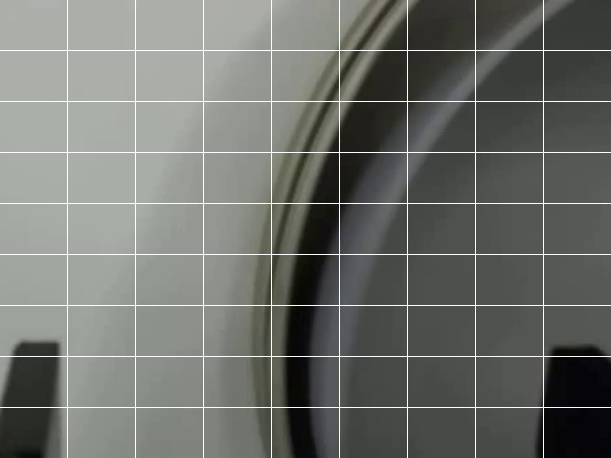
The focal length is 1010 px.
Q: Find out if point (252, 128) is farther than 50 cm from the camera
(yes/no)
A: no
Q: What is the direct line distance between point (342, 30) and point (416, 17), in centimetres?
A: 4.5 cm
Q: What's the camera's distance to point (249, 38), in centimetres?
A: 24.3 cm
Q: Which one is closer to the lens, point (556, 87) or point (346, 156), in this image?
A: point (346, 156)
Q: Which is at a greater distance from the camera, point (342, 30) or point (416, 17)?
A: point (342, 30)
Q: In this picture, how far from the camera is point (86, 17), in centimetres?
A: 22.9 cm
